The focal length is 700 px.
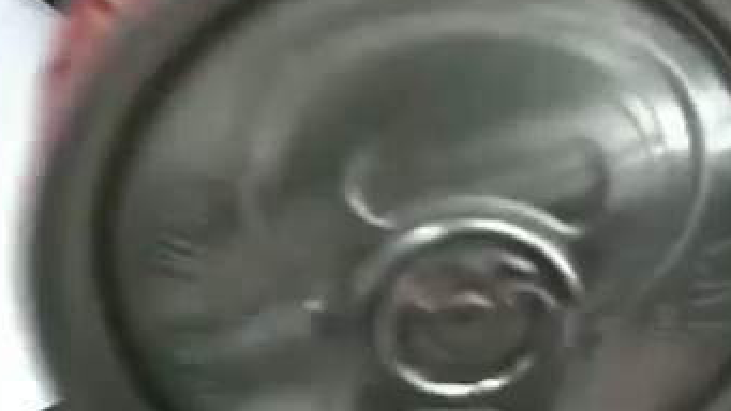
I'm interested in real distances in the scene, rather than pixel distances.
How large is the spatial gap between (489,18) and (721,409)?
0.134 feet

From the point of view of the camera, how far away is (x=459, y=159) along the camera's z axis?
0.05 metres

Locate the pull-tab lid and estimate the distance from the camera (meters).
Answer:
(449, 227), 0.054 meters

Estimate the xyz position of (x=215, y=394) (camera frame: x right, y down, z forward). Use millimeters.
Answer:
(-12, 15, 58)

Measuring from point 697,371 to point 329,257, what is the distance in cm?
3.4

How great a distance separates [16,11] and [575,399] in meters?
0.57

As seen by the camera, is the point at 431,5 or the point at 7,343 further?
the point at 7,343

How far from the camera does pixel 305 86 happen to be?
4.9cm

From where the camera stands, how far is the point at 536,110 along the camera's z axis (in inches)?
1.97

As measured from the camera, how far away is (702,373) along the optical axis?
0.06 metres

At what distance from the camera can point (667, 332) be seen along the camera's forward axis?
0.06 metres

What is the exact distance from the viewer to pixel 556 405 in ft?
0.20

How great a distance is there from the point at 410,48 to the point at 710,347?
3.7 cm

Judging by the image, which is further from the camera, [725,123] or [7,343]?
[7,343]

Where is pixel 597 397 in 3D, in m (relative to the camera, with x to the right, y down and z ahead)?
(0.021, 0.017, 0.060)

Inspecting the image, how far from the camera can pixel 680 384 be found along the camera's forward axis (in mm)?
59

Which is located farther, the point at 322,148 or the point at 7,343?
the point at 7,343

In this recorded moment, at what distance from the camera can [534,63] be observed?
0.159ft
